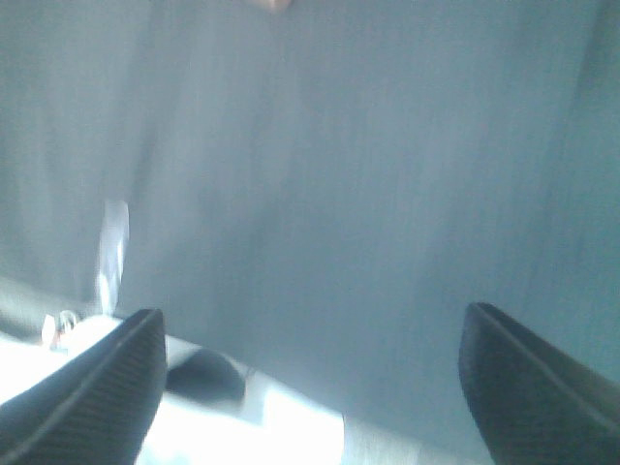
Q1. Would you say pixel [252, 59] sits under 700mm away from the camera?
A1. yes

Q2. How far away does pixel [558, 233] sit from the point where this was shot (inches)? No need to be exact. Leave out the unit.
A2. 14

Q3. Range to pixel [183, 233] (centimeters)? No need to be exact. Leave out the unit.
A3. 40

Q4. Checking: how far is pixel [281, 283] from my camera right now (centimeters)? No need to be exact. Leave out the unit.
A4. 39

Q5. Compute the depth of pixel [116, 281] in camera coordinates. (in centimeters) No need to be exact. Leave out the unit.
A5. 41

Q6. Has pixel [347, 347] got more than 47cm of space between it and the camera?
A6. no

